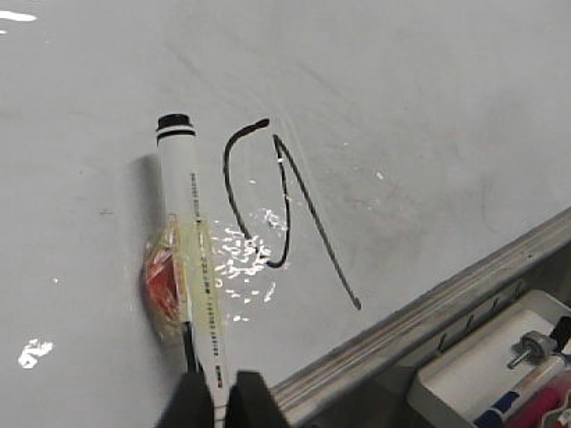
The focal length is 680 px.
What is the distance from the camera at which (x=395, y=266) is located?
36.9 centimetres

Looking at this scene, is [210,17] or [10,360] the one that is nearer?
[10,360]

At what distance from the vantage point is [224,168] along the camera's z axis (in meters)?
0.309

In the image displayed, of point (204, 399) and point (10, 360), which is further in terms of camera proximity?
point (10, 360)

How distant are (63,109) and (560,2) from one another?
43.8cm

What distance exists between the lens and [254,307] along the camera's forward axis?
304 mm

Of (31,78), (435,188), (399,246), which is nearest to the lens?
(31,78)

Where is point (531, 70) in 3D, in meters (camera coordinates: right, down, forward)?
(0.172, -0.101, 0.508)

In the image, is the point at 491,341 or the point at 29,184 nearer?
the point at 29,184

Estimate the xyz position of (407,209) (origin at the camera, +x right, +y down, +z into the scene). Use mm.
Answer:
(67, -3, 387)

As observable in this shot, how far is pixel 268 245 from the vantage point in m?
0.316

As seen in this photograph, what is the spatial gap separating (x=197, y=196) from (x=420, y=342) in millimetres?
157

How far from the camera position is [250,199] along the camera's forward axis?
1.034ft

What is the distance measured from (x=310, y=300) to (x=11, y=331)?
141mm

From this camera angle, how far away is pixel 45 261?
24.6cm

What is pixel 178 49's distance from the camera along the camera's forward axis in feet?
1.006

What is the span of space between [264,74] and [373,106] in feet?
0.252

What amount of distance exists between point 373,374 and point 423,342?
0.043 meters

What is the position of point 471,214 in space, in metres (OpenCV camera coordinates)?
(0.111, 0.001, 0.424)

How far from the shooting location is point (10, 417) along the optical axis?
0.228 meters

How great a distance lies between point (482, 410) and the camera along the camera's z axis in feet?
1.806

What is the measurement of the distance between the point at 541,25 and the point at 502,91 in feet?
0.294

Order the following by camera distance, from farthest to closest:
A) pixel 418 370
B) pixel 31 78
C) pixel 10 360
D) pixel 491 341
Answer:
pixel 491 341 → pixel 418 370 → pixel 31 78 → pixel 10 360
